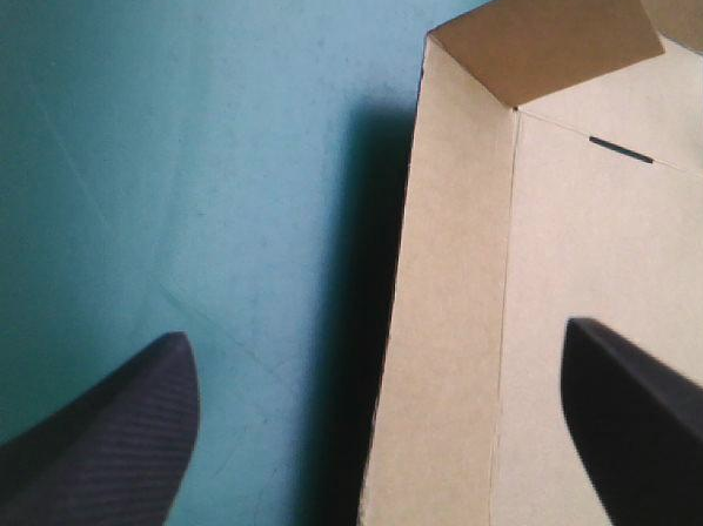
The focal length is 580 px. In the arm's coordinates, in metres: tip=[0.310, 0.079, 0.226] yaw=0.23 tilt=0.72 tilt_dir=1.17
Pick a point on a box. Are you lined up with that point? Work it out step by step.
Box: at (562, 200)
Spot straight below the gripper: (210, 353)
Error right in the picture ≈ 0.220 m
Error up in the picture ≈ 0.087 m
Picture right, in the arm's axes = (cos(yaw), sin(yaw)) = (cos(0.23), sin(0.23)) = (0.974, 0.228)
Picture up, in the arm's axes = (-sin(yaw), cos(yaw)) = (-0.228, 0.974)
Move = error right × picture right + error up × picture up = 0.220 × (0.974, 0.228) + 0.087 × (-0.228, 0.974) = (0.194, 0.135) m
Goal = tip + move = (0.310, 0.079) + (0.194, 0.135) = (0.504, 0.214) m
Length of the move = √(0.194² + 0.135²) = 0.236 m
Lined up (within 0.02 m)? 0.236 ≥ 0.02, so no
